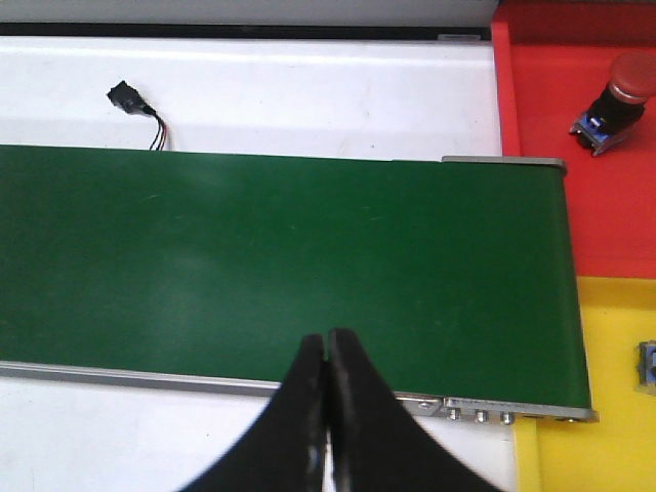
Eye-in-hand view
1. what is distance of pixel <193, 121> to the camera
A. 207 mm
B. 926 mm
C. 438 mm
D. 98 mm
C.
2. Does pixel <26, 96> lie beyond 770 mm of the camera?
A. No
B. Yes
A.
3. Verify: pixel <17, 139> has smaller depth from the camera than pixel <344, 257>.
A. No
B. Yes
A.
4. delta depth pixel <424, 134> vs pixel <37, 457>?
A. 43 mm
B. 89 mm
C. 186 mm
B.
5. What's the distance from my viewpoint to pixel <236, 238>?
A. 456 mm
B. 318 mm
B.
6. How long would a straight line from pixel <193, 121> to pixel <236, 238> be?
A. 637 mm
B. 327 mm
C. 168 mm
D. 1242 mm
C.
